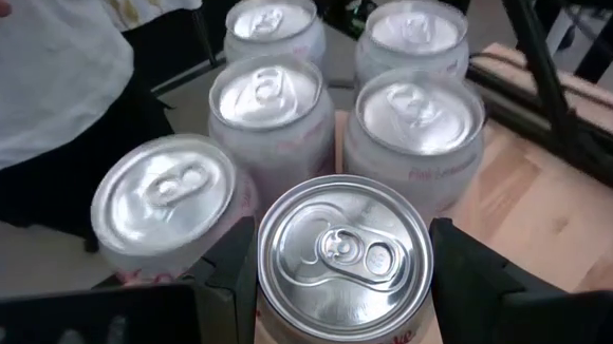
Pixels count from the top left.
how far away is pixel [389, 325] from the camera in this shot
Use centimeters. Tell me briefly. The depth of pixel [389, 325] is 8.1 centimeters.
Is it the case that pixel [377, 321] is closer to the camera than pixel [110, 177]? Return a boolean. True
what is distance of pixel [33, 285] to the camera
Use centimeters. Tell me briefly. The range from the camera to pixel [33, 285] is 118.9 centimeters.
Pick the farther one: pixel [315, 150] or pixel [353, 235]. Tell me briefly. Between pixel [315, 150] and pixel [353, 235], the more distant from the lens is pixel [315, 150].
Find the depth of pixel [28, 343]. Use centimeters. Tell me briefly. Relative to the camera, pixel [28, 343] sits at a depth of 3.7 centimeters.
